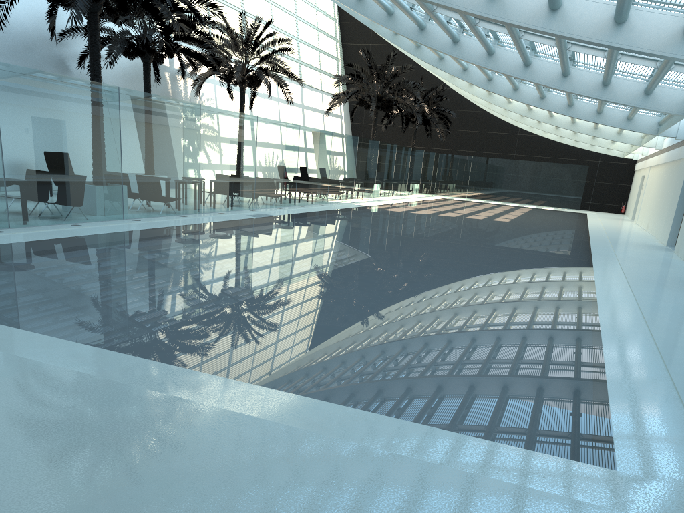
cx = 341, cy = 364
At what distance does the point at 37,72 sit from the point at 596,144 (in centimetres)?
2792

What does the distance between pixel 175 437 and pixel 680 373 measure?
4.68 metres

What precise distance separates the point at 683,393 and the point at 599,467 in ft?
6.26

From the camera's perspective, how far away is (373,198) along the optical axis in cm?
2775

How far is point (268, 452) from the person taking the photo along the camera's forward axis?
3.34 metres

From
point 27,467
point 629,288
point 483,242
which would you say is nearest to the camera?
point 27,467

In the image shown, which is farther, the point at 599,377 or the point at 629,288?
the point at 629,288

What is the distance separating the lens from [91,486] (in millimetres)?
2854

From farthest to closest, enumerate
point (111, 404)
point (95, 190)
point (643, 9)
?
1. point (95, 190)
2. point (643, 9)
3. point (111, 404)

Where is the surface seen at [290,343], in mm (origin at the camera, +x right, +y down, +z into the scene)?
(-481, -206, 5487)

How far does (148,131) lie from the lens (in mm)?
12868

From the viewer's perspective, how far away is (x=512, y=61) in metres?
14.4

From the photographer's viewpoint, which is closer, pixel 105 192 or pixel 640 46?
pixel 640 46

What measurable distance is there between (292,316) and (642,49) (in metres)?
6.68

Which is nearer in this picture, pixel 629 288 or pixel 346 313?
pixel 346 313

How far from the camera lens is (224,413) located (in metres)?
3.79

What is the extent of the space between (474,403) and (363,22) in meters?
21.1

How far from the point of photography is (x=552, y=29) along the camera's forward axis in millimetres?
8789

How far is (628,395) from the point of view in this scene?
488 cm

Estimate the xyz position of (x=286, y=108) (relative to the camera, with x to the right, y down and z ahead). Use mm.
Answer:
(-3044, -14160, 32171)

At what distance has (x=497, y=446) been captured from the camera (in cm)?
376

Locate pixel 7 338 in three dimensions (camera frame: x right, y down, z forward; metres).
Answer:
(-2.80, -0.22, 4.88)

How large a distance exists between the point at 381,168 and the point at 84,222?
61.8 ft
